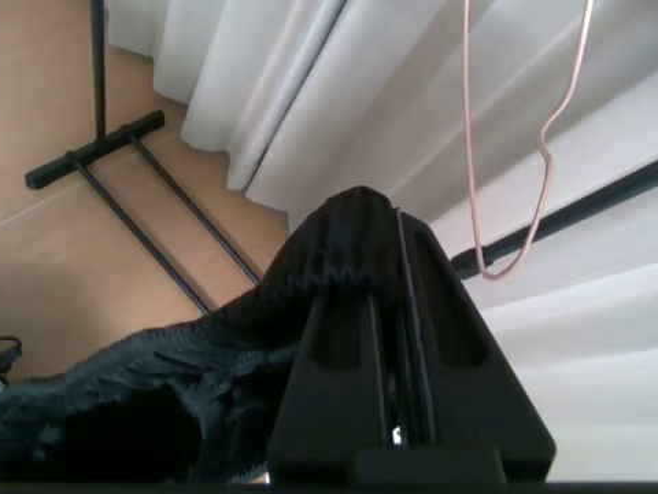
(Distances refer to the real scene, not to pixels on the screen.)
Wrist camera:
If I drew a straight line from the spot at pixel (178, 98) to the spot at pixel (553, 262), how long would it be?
1149 millimetres or so.

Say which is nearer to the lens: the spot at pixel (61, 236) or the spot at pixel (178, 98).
Looks like the spot at pixel (61, 236).

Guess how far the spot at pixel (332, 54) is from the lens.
816 millimetres from the camera.

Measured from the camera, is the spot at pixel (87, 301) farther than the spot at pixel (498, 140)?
yes

